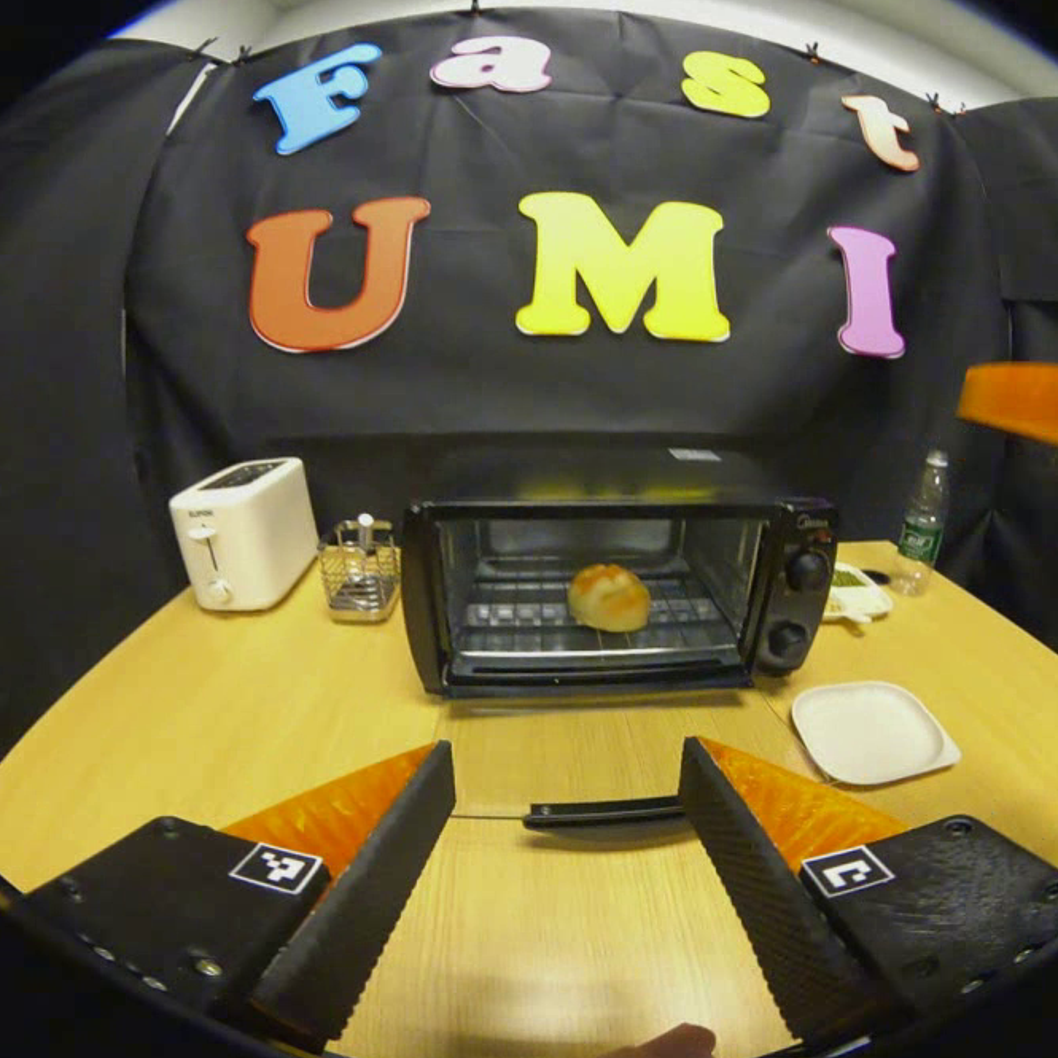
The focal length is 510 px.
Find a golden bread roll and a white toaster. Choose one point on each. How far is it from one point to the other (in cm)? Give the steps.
Golden bread roll: at (608, 595), depth: about 40.1 cm
White toaster: at (241, 511), depth: about 44.5 cm
Gap in the image plane: about 38.2 cm
Depth gap = 44.5 - 40.1 = 4.4 cm
Straight-line distance = sqrt(gap in the image plane^2 + depth gap^2) = sqrt(38.2^2 + 4.4^2) = 38.5 cm
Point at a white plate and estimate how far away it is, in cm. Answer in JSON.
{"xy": [871, 731], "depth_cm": 33.1}
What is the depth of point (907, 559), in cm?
54.5
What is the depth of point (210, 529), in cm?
43.5
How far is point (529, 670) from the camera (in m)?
0.39
